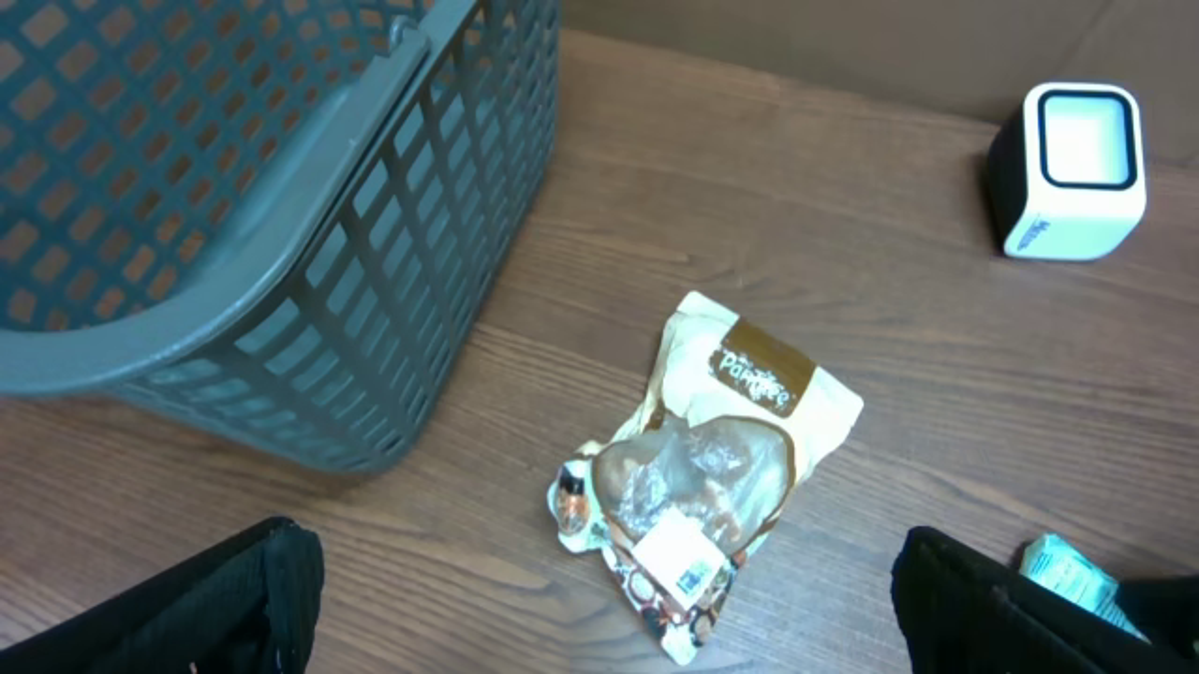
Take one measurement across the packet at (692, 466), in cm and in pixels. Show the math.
Physical size ≈ 20.6 cm
Edges: (617, 578), (778, 341)
Apparent size = √((778 - 617)² + (578 - 341)²) = 287 px
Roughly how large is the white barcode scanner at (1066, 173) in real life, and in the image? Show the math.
Physical size ≈ 14.0 cm
Edges: (1066, 83), (1066, 259)
Apparent size = 259 - 83 = 176 px
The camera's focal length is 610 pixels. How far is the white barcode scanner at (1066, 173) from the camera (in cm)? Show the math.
Depth = focal length × physical size / apparent size = 610 × 14.0 / 176 = 48.5 cm
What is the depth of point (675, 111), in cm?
60.6
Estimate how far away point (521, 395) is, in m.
0.462
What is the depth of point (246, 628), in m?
0.081
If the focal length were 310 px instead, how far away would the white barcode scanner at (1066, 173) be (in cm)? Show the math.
Depth = focal length × physical size / apparent size = 310 × 14.0 / 176 = 24.7 cm
